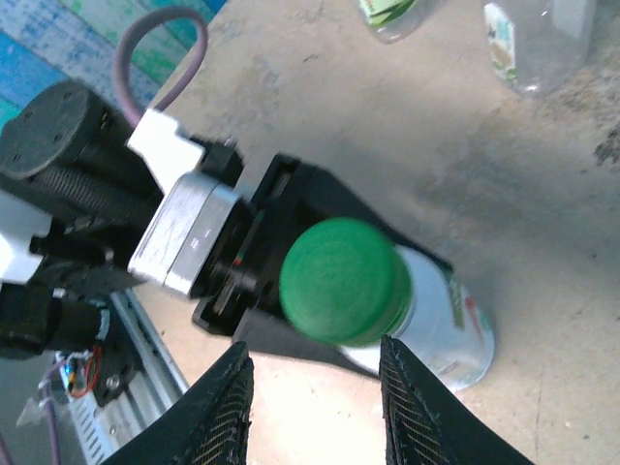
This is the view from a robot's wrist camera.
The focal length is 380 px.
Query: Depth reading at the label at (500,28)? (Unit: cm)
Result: 26.9
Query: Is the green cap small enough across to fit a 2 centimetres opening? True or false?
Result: false
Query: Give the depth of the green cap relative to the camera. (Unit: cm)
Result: 11.3
